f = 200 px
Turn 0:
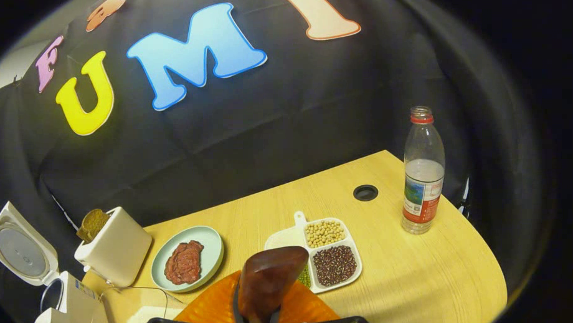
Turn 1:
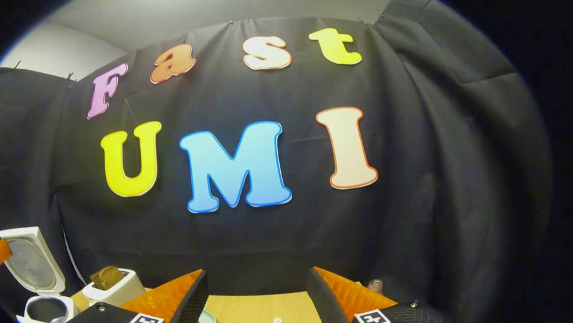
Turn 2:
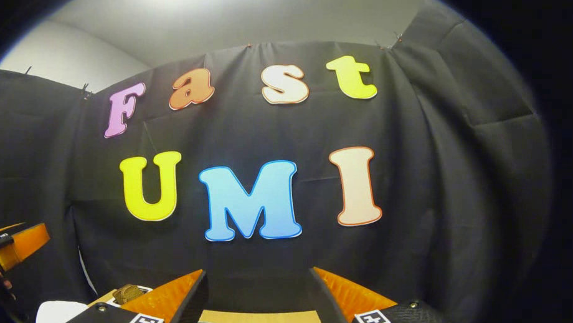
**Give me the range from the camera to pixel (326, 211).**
68.0 cm

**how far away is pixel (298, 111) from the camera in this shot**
78.0 cm

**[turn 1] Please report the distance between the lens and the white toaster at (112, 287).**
28.0 cm

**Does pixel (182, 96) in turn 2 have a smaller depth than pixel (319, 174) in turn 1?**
no

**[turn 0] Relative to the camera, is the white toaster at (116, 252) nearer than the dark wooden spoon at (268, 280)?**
no

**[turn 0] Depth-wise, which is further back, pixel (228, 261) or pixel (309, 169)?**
pixel (309, 169)

